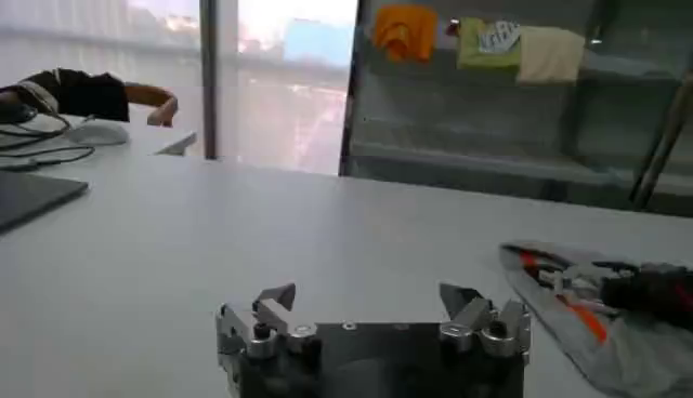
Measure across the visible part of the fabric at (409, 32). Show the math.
Physical size ~ 18.7 cm
Edge pixels: (374, 32), (435, 32)
Apparent size = 435 - 374 = 61 px
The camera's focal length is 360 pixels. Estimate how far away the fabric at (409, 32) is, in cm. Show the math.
Depth = focal length * physical size / apparent size = 360 * 18.7 / 61 = 110.4 cm
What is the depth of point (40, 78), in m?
1.422
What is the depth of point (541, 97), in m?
1.494
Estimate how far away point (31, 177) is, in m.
0.484
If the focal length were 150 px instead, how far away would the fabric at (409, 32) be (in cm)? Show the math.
Depth = focal length * physical size / apparent size = 150 * 18.7 / 61 = 46.0 cm
